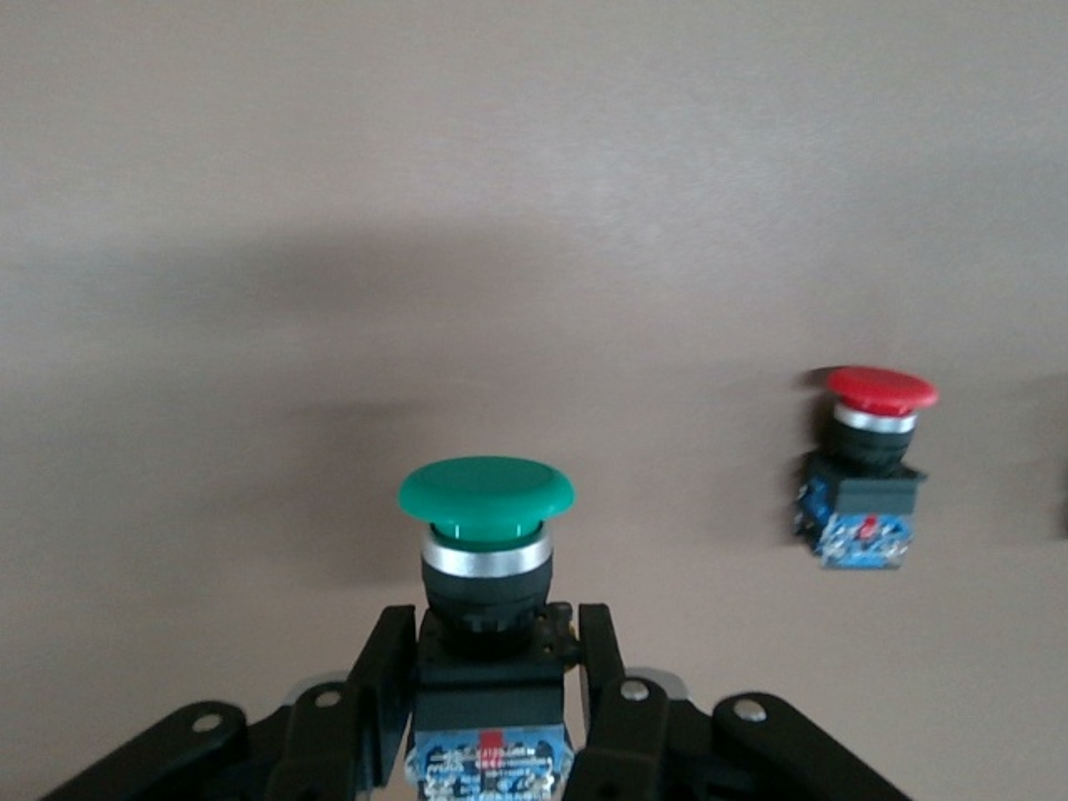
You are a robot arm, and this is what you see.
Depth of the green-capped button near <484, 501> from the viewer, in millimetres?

133 millimetres

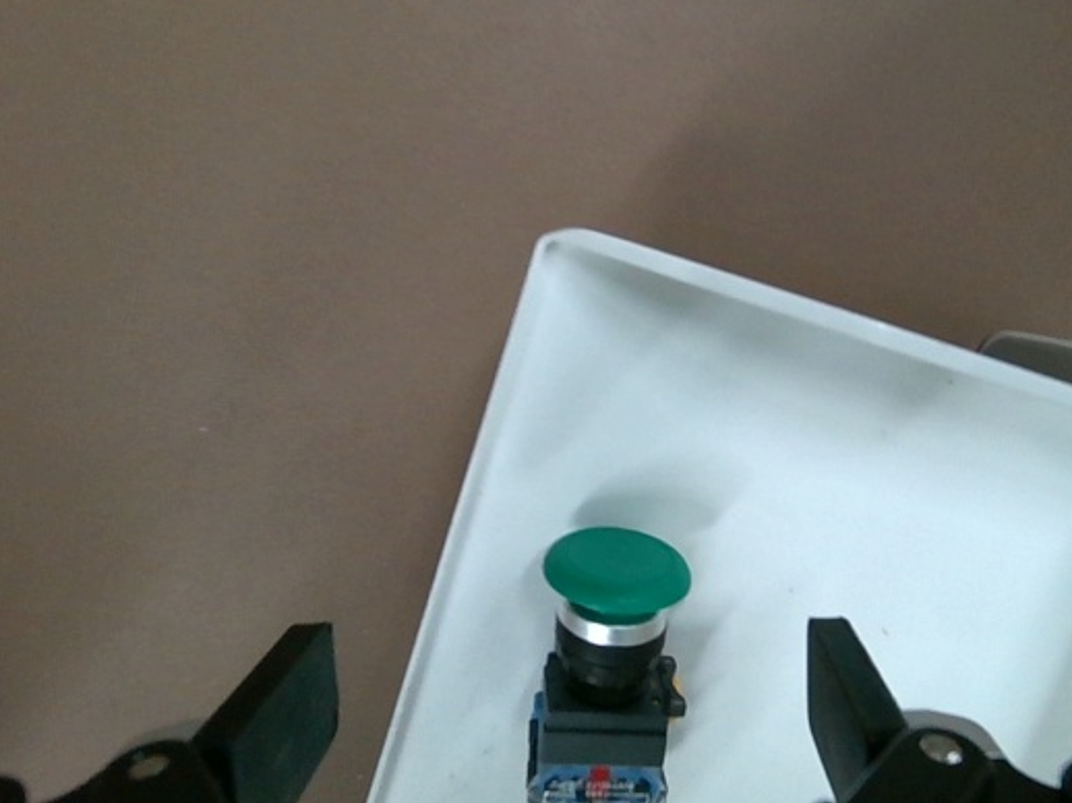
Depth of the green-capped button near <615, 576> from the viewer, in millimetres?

202 millimetres

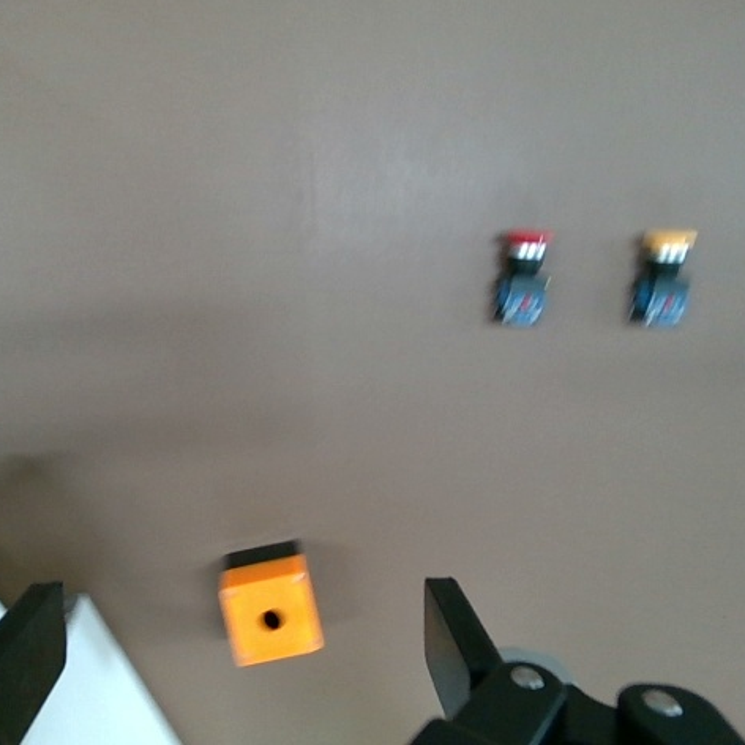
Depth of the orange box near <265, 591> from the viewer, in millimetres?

523 millimetres

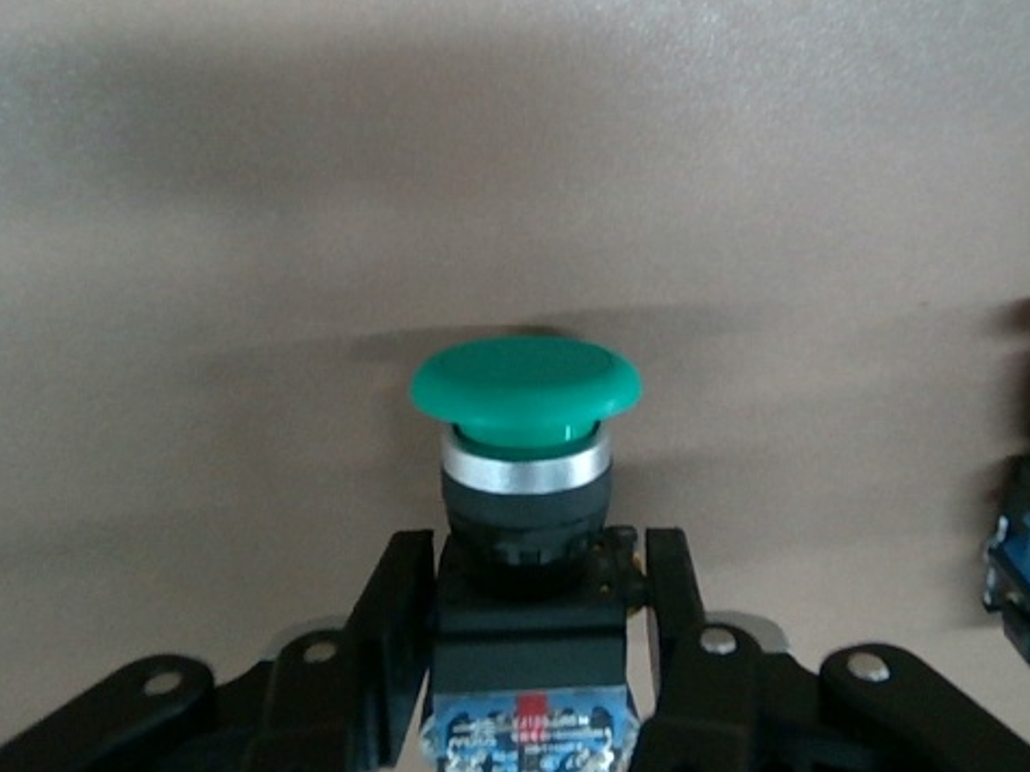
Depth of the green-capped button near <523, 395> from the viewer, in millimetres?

133 millimetres

